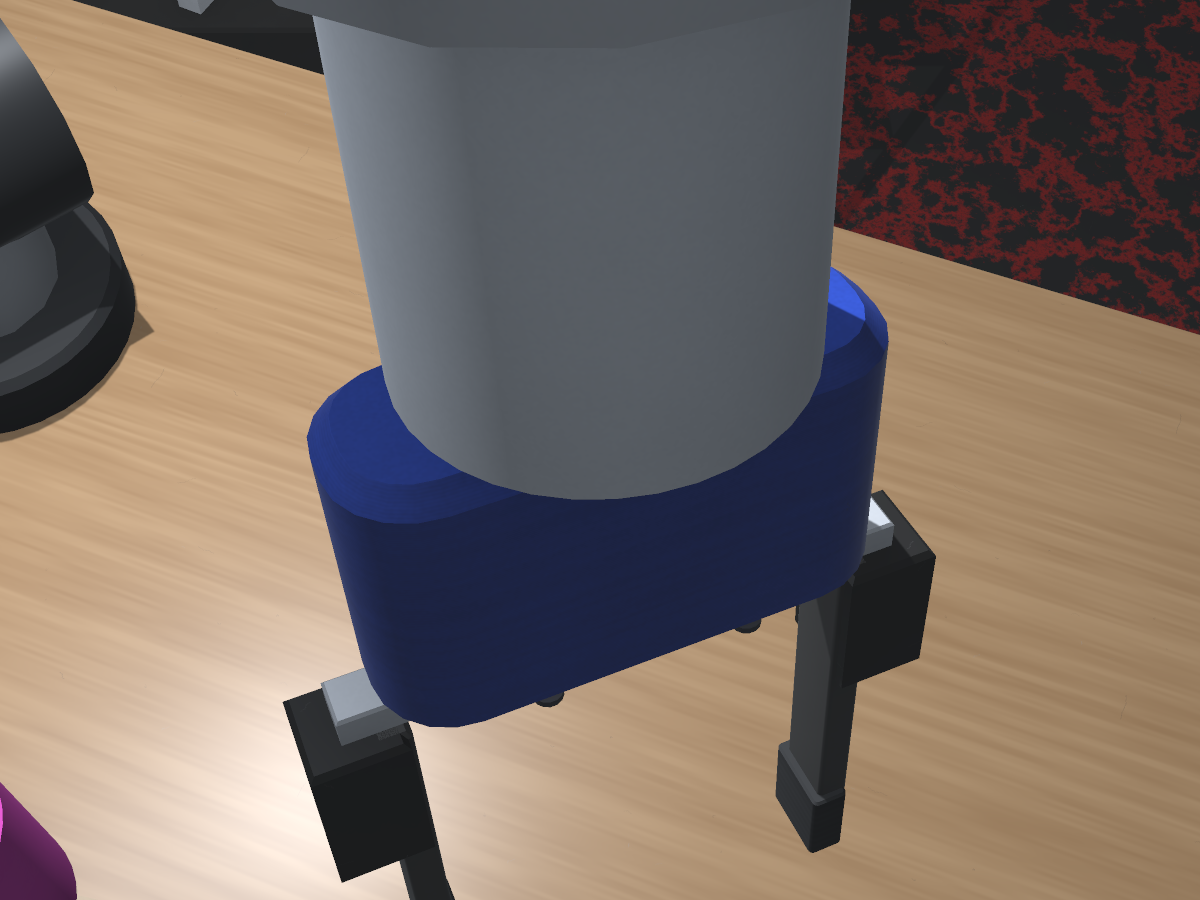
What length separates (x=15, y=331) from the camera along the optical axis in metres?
0.660

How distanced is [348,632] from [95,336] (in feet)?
0.596

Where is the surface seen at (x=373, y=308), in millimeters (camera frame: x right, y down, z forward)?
(-28, -18, 183)

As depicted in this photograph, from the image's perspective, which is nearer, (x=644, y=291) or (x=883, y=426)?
(x=644, y=291)

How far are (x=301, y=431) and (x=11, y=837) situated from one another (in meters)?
0.237

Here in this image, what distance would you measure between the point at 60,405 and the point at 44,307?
4.5cm

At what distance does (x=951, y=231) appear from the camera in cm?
192.4

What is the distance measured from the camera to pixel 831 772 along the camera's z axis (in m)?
0.290

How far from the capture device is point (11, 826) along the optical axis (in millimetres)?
496

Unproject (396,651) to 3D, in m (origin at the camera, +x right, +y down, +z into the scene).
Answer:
(-0.029, 0.028, 0.207)

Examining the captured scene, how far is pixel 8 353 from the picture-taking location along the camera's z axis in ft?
2.143

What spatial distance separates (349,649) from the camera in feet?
2.036

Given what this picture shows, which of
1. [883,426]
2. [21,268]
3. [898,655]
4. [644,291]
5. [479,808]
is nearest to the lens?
[644,291]

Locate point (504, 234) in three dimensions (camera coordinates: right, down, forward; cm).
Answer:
(-1.0, -2.3, 15.4)

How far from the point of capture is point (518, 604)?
0.670ft

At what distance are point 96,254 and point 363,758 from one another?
51.8cm

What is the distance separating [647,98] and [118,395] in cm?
58.9

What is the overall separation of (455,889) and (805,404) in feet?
1.398

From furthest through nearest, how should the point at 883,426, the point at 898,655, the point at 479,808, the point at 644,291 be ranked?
1. the point at 883,426
2. the point at 479,808
3. the point at 898,655
4. the point at 644,291

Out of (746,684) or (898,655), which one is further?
(746,684)

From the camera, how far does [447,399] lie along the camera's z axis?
176 millimetres

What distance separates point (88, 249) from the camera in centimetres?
68.6
